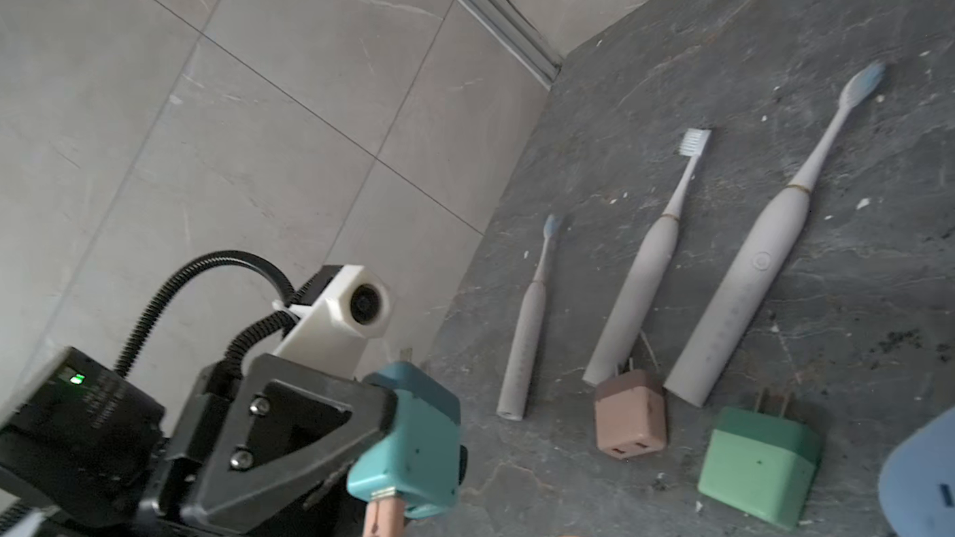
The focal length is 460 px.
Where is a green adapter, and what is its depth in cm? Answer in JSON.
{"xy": [759, 469], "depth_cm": 21.3}
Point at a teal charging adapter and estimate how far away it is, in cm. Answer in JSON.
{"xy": [405, 453], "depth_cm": 16.0}
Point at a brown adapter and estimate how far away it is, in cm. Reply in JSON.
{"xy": [630, 413], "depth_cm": 29.0}
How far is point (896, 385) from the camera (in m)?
0.206
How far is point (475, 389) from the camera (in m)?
0.518
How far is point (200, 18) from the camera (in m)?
0.564
